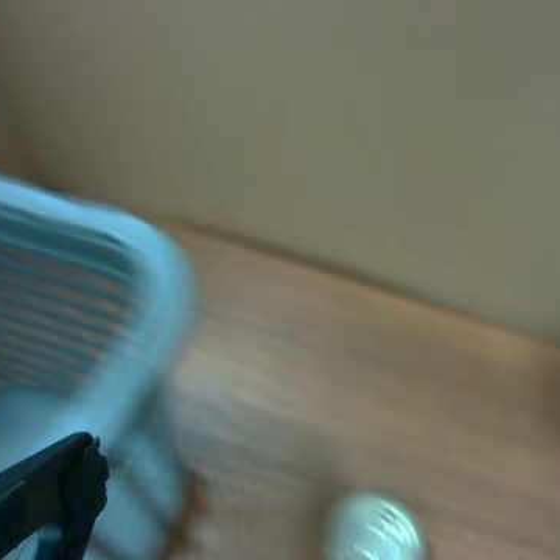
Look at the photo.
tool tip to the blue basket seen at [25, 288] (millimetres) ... 347
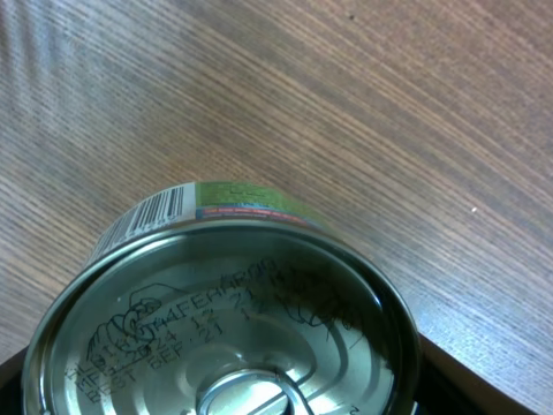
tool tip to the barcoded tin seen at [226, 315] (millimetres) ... 26
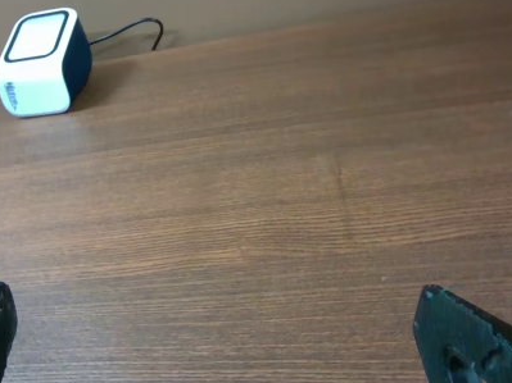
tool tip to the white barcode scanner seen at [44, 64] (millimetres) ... 440
